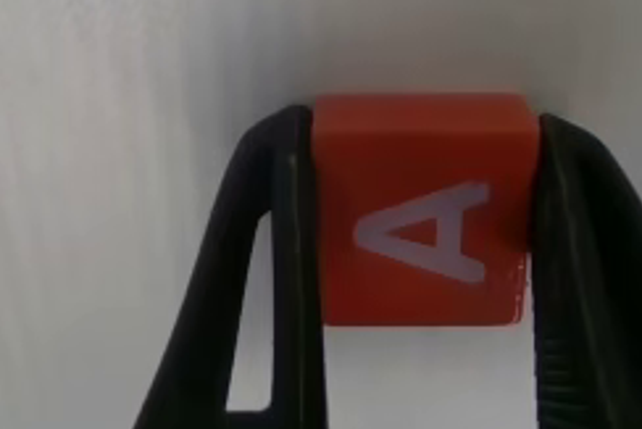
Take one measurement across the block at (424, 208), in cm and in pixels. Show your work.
Physical size ≈ 3.2 cm
Edge pixels: (424, 96), (424, 325)
Apparent size = 325 − 96 = 229 px
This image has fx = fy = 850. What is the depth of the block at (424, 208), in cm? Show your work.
Depth = focal length × physical size ÷ apparent size = 850 × 3.2 ÷ 229 = 11.9 cm
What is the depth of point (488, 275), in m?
0.117
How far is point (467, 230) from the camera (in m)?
0.114
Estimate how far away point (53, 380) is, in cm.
14.2
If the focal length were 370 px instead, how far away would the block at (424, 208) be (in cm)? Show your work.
Depth = focal length × physical size ÷ apparent size = 370 × 3.2 ÷ 229 = 5.2 cm
